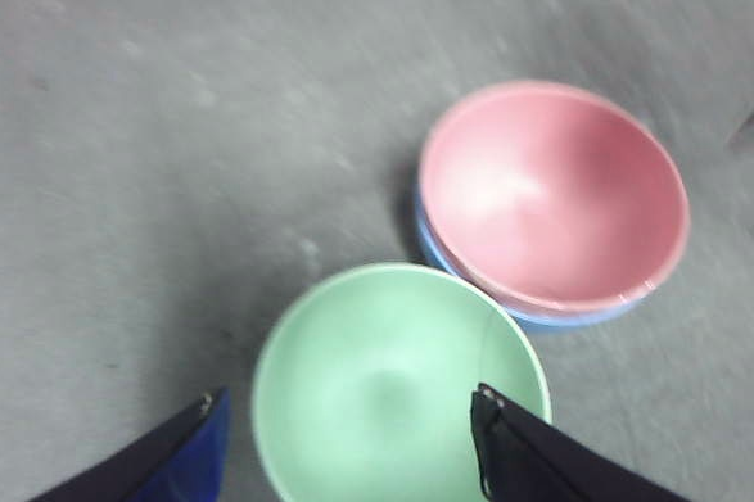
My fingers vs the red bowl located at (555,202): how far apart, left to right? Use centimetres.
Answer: 14.6 cm to the right
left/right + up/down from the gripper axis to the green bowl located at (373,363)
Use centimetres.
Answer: 1.3 cm to the right; 10.3 cm down
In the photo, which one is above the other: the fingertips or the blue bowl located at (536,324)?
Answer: the blue bowl located at (536,324)
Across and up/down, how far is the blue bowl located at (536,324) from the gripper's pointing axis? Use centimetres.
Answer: 10.5 cm to the right; 6.5 cm down
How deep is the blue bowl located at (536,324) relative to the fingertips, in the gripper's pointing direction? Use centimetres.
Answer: 19.0 cm
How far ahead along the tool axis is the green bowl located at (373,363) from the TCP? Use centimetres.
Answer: 21.5 cm
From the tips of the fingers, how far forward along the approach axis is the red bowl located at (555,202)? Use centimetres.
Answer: 30.1 cm
